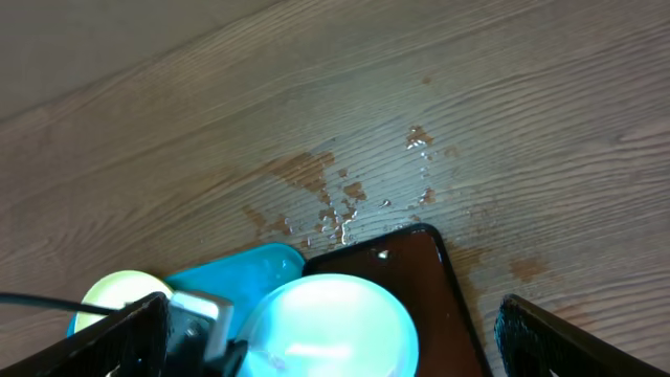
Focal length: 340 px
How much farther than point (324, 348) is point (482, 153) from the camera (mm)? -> Approx. 115 mm
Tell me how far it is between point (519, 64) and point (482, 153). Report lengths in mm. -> Approx. 136 mm
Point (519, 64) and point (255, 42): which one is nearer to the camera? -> Point (519, 64)
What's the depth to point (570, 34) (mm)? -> Approx. 456 mm
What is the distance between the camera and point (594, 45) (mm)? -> Approx. 447 mm
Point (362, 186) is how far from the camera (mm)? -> Approx. 486 mm
